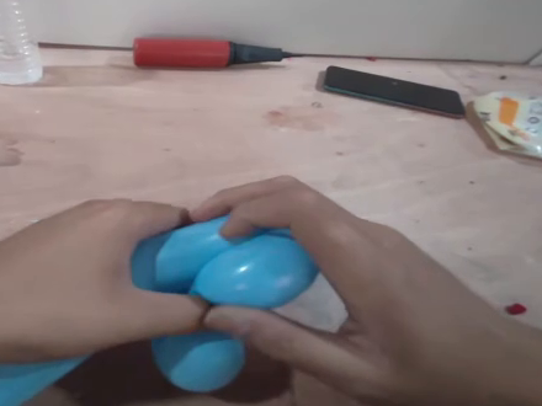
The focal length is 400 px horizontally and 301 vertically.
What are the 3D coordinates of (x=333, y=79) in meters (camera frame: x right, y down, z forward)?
(0.081, -0.216, 0.543)

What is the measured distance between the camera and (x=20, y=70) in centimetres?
36.3

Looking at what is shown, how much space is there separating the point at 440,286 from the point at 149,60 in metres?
0.430

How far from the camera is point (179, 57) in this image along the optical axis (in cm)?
45.8

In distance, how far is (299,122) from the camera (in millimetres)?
450

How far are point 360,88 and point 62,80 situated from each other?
0.377 metres

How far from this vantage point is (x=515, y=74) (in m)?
0.697

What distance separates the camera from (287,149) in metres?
0.408

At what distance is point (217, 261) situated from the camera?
18.3 cm

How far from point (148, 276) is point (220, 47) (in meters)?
0.414

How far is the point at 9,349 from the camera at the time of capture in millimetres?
132

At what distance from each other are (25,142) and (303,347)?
30.4 cm

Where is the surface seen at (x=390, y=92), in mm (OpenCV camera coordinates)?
(148, -192, 554)

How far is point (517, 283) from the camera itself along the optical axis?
36.7 centimetres

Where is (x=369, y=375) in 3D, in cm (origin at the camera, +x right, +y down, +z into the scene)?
(3.1, 8.0, 17.7)

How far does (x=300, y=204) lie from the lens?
160mm
